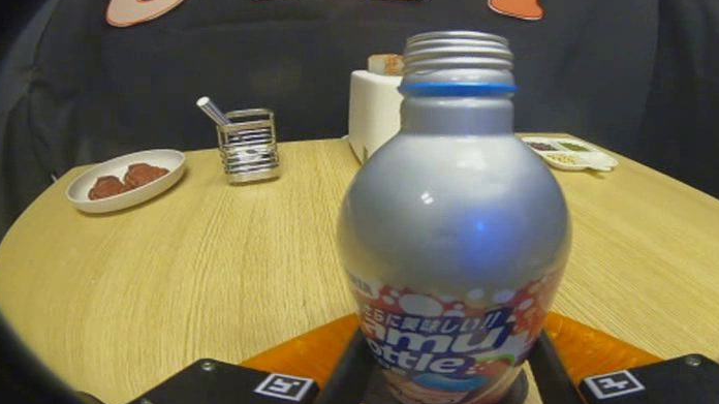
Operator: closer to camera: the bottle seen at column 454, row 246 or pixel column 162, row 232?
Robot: The bottle seen at column 454, row 246.
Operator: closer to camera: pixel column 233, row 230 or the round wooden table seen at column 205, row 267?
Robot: The round wooden table seen at column 205, row 267.
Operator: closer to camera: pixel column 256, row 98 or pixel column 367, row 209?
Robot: Pixel column 367, row 209.
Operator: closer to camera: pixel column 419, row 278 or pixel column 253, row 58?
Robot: Pixel column 419, row 278.
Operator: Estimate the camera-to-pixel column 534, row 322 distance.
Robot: About 3.3 inches.
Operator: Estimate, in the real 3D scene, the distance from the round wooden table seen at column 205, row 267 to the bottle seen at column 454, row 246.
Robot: About 9.2 inches.
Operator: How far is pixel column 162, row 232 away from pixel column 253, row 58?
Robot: About 14.6 inches.
